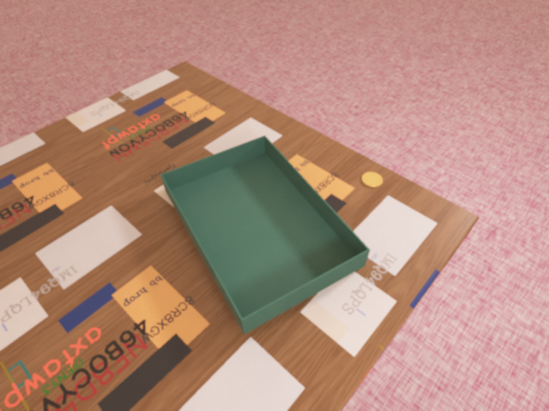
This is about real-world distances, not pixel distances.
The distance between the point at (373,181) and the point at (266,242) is 0.153 m.
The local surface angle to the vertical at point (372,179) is 90 degrees.
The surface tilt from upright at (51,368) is 90 degrees.
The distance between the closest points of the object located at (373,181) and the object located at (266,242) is 0.071 m.
